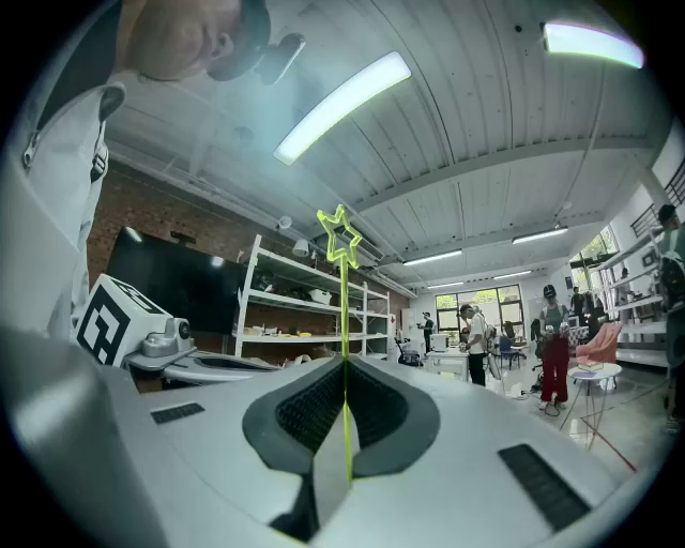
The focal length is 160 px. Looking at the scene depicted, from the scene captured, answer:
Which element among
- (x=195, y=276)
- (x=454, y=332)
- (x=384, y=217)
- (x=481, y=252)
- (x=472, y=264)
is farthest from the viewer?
(x=454, y=332)

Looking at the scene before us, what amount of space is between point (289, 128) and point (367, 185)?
1234 mm

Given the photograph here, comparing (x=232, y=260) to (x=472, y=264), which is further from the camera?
(x=472, y=264)

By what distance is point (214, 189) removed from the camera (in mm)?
1730

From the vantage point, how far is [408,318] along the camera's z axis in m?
6.20

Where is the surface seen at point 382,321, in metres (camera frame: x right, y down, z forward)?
(0.947, 1.167, 3.880)

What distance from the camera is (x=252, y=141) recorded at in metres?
1.42

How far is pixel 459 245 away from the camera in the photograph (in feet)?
10.34

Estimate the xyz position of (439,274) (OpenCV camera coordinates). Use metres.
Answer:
(3.273, -0.009, 5.123)

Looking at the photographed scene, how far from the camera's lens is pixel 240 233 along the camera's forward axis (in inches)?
84.11

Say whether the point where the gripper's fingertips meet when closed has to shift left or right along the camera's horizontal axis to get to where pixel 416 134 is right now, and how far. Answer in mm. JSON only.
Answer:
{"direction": "right", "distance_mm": 778}

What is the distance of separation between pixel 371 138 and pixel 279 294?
210.0 centimetres

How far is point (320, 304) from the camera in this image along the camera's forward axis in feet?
7.15

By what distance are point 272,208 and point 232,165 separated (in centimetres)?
99.1

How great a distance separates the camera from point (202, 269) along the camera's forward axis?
1.32 meters

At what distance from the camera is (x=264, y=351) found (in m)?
2.08

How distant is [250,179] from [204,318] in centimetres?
194.5

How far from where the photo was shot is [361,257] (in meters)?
3.53

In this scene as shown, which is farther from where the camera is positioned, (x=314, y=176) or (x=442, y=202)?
(x=442, y=202)

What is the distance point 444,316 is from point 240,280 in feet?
25.58

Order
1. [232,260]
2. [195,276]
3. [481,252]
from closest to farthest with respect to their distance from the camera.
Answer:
1. [195,276]
2. [232,260]
3. [481,252]

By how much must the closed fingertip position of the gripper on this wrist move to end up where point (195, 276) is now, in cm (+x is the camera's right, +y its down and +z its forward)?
(-145.8, -3.5, 115.0)

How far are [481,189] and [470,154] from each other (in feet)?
2.35

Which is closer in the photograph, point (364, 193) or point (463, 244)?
point (364, 193)

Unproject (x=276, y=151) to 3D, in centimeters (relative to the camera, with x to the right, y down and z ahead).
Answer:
(-62.1, -113.1, 120.6)

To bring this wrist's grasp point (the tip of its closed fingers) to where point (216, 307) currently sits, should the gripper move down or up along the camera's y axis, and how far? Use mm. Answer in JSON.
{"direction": "down", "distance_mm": 279}

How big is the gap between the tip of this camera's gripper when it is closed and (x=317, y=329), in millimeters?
3074
